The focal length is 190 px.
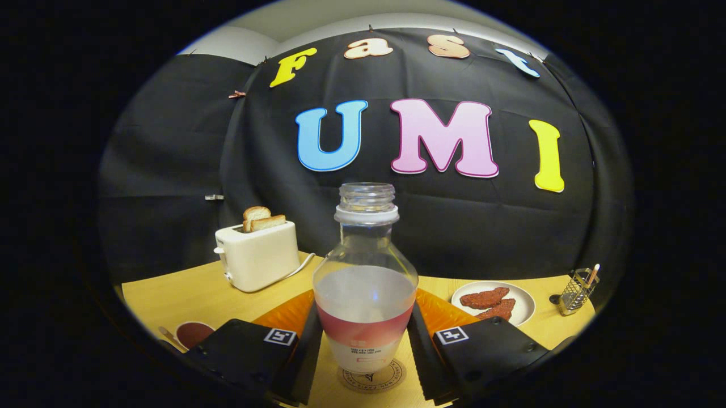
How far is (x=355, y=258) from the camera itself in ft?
0.311

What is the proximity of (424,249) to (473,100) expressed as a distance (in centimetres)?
59.3

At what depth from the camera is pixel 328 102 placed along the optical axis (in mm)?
595

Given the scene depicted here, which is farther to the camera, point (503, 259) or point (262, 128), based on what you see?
point (262, 128)

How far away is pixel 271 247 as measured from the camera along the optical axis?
39.4 cm

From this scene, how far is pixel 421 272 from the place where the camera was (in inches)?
22.22

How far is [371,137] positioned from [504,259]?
0.635 meters

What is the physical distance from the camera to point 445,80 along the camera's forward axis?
1.442 ft

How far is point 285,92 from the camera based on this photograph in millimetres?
663

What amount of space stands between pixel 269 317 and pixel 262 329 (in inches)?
0.88

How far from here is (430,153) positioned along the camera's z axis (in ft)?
1.666

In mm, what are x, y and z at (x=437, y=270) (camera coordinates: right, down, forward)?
(228, 221, 546)

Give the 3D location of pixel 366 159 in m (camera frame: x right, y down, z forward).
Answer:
(-0.004, -0.192, 0.578)

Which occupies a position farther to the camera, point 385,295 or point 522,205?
point 522,205

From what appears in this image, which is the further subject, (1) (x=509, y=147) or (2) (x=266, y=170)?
(2) (x=266, y=170)

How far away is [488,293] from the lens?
0.302 m

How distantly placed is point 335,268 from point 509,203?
572 millimetres

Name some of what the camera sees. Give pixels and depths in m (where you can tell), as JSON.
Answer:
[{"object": "cup", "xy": [194, 333]}, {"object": "bottle", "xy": [364, 283], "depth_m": 0.088}, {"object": "coaster", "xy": [371, 379]}]
